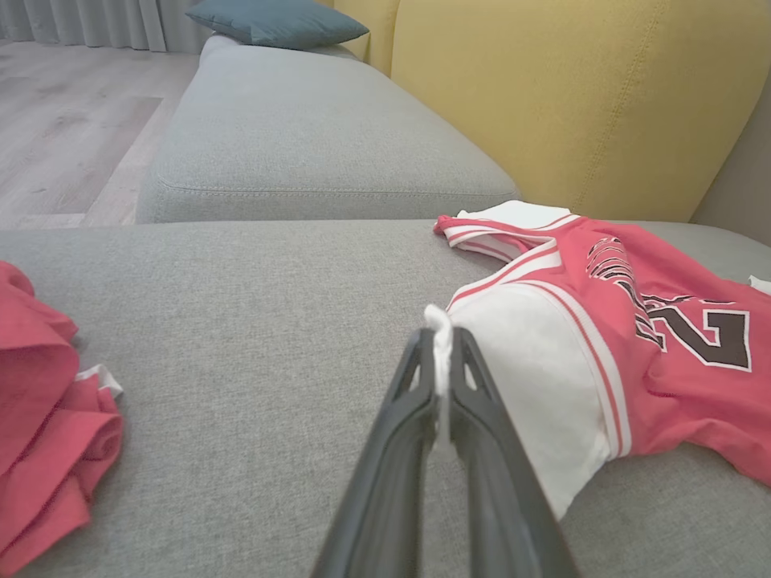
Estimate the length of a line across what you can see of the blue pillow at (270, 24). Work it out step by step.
Real size ≈ 55.8 cm
Edge pixels: (201, 24), (361, 24)
Apparent size = 361 − 201 = 160 px
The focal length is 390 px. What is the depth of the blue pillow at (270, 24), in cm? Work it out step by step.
Distance = focal length × real size / apparent size = 390 × 55.8 / 160 = 136.0 cm
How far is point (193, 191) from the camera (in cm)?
46.1
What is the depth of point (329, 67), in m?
1.089
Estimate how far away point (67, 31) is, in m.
2.445
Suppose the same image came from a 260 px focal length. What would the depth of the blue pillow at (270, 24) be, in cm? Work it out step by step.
Distance = focal length × real size / apparent size = 260 × 55.8 / 160 = 90.7 cm
